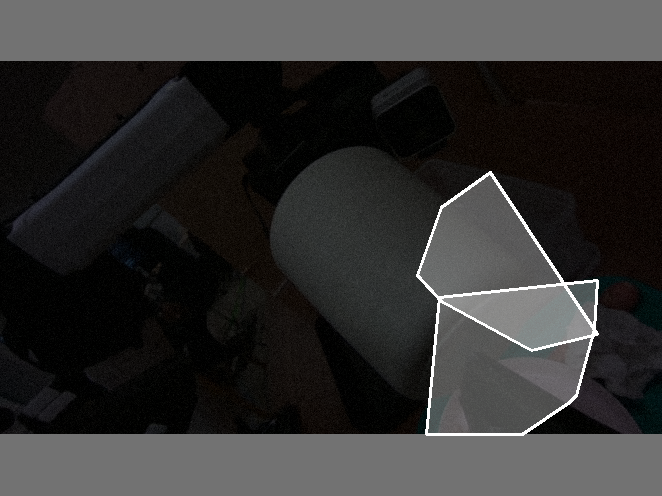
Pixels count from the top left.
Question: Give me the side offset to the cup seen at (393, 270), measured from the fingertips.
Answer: 0.02 m right to line up with the cup seen at (393, 270).

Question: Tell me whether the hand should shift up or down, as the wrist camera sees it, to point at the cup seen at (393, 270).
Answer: Go up to aim at the cup seen at (393, 270).

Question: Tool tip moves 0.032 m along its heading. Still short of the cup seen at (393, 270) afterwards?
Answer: no

